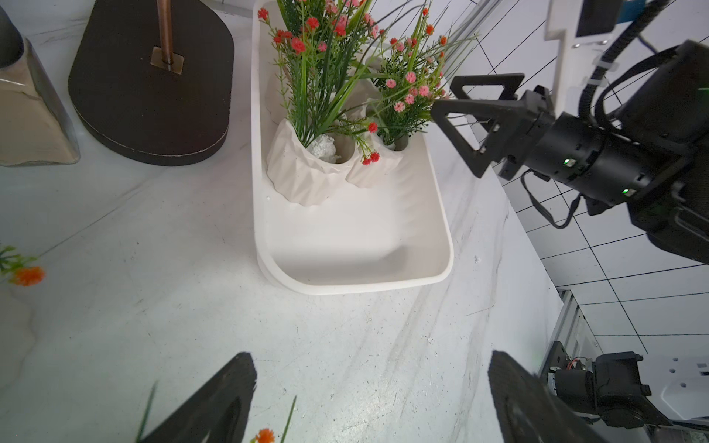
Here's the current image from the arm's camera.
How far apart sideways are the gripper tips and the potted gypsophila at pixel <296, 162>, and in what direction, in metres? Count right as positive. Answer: -0.07
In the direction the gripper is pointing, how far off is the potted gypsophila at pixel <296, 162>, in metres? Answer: 0.19
